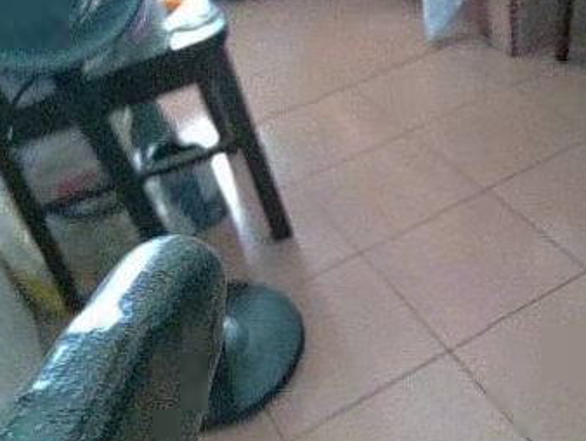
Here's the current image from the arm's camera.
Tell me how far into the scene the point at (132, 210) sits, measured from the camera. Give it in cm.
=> Approx. 95.6 cm
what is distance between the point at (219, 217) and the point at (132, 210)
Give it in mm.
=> Approx. 443 mm
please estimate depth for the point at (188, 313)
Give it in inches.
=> Approx. 3.5 in
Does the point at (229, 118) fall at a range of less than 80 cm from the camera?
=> No
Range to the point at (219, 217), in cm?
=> Approx. 139.4 cm
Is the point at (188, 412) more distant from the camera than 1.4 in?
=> Yes
